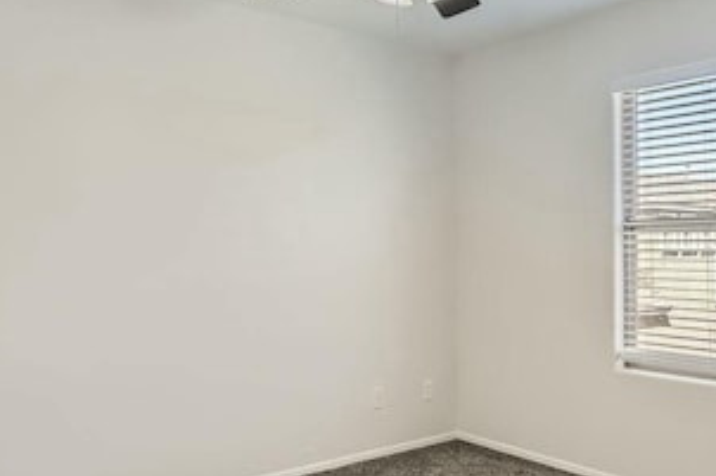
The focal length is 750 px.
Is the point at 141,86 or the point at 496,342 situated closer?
the point at 141,86

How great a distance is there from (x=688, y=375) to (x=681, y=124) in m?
1.25

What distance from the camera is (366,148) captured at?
4498 mm

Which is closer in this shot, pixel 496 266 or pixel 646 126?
pixel 646 126

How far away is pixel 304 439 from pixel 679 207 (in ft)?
7.66

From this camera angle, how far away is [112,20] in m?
3.52

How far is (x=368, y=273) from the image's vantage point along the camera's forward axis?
177 inches

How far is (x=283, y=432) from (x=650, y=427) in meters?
1.93

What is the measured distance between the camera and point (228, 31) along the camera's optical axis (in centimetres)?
391

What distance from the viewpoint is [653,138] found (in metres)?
3.86

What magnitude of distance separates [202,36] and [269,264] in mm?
1224

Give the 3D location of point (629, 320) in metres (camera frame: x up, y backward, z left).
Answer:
(-0.45, -3.96, -1.44)

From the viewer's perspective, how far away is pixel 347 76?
441 centimetres

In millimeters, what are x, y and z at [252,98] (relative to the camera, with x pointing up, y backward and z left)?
(741, -4001, 562)

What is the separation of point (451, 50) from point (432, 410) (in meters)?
2.31

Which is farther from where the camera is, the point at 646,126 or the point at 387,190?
the point at 387,190

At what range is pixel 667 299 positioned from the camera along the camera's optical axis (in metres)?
3.80

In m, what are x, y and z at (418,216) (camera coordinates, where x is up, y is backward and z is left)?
(0.13, -4.75, -0.38)

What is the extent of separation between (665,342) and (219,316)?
2.29 metres

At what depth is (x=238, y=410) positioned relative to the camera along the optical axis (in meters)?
3.89

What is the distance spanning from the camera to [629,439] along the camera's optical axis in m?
3.88
